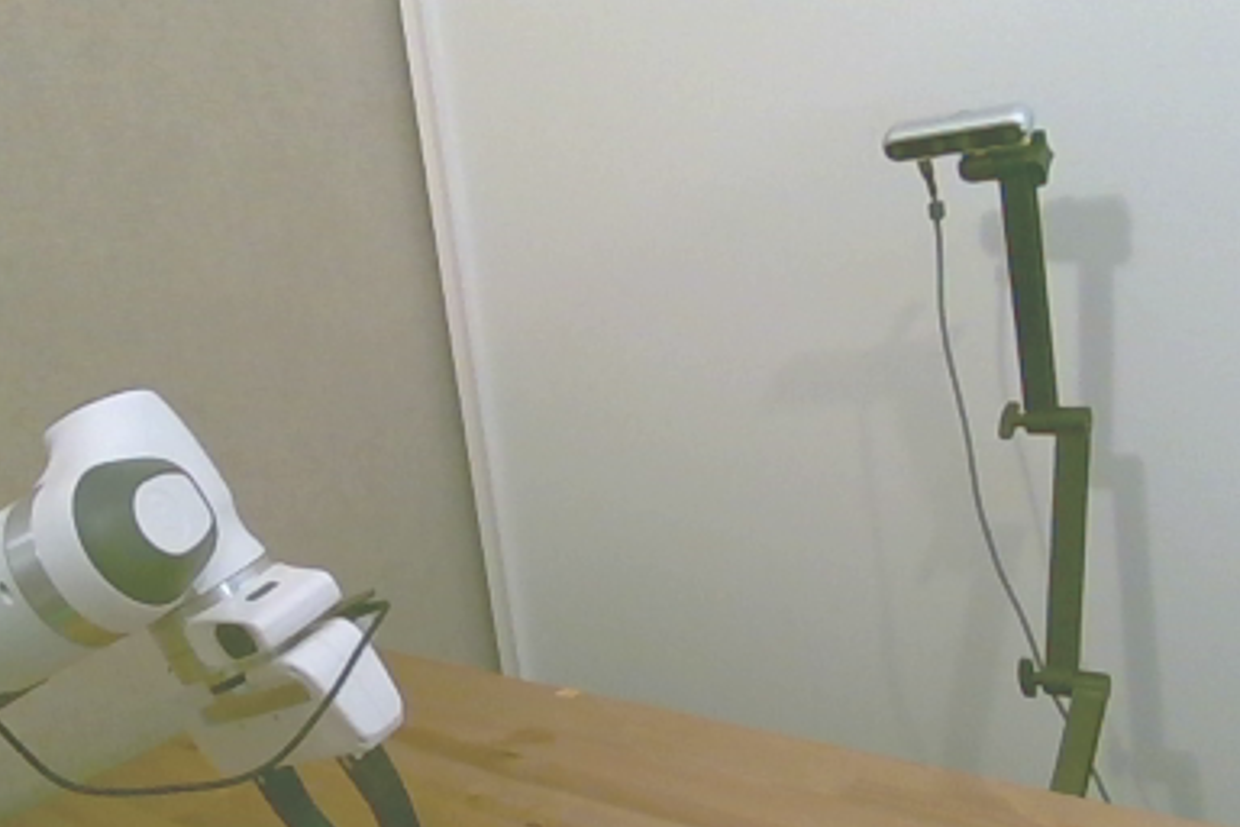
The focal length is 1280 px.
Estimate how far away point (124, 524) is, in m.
0.68
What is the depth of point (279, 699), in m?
0.80
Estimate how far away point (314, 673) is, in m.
0.74
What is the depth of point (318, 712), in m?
0.77
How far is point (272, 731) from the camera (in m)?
0.82
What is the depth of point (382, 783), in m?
0.80
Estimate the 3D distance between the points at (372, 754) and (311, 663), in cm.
8.3
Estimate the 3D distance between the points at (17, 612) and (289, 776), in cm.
24.3
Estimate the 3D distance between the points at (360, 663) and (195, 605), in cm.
10.8
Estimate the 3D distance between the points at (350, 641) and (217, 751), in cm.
17.8
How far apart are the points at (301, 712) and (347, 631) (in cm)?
6.1
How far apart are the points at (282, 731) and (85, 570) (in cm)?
18.7
